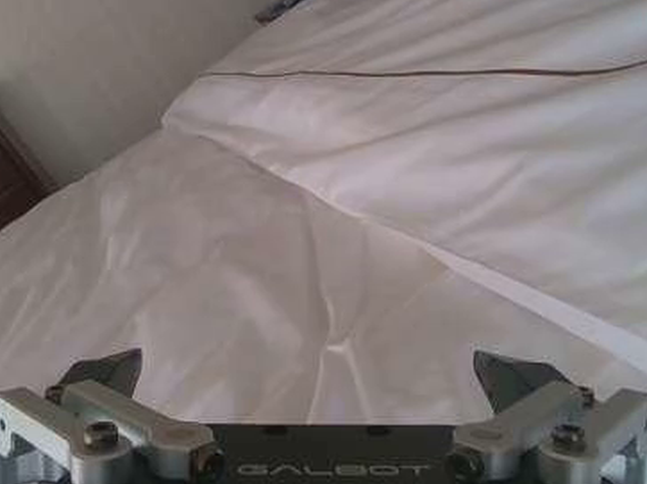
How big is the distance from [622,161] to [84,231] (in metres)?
0.935

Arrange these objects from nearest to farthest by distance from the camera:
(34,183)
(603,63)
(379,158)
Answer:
(603,63)
(379,158)
(34,183)

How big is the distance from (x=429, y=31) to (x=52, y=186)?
2699mm

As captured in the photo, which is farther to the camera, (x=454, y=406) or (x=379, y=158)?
(x=379, y=158)

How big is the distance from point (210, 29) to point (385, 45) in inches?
110.39

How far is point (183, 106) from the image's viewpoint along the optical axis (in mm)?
1496

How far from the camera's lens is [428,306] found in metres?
0.536

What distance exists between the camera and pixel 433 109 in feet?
2.104

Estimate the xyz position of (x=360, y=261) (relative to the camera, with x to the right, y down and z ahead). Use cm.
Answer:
(3.4, 1.8, 66.6)

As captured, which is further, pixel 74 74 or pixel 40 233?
pixel 74 74

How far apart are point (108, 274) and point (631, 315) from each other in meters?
0.691

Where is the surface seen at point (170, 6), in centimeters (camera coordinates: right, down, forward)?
(-74.7, -115.6, 332.8)

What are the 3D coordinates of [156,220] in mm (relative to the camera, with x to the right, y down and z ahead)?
(-232, -30, 959)

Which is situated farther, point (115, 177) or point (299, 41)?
point (115, 177)

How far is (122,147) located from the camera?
340.3 cm

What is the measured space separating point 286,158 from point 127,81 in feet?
8.806

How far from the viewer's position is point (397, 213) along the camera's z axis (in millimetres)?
628

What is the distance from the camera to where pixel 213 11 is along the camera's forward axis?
3408 millimetres

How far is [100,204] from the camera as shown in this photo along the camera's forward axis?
4.097 feet

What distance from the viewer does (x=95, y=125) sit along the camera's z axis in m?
3.341

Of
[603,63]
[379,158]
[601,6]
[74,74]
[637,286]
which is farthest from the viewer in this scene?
[74,74]

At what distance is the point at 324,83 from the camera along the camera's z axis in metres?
0.849

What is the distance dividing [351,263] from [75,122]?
116.78 inches
